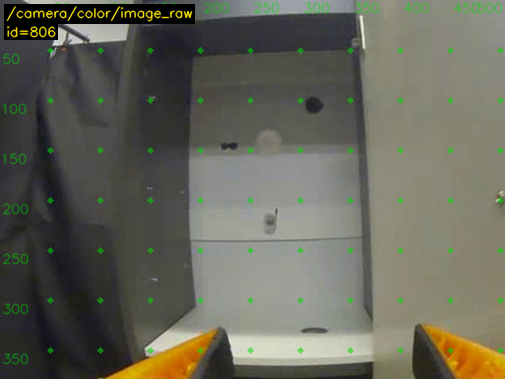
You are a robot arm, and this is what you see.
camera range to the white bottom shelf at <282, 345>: 21 in
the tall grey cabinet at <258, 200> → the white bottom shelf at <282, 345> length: 13 in
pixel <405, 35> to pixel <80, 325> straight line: 46 in
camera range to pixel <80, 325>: 40 in
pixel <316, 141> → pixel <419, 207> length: 20 in
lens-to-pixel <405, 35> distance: 11 in
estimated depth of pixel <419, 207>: 11 in
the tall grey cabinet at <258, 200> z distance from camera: 30 in
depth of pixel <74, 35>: 59 in
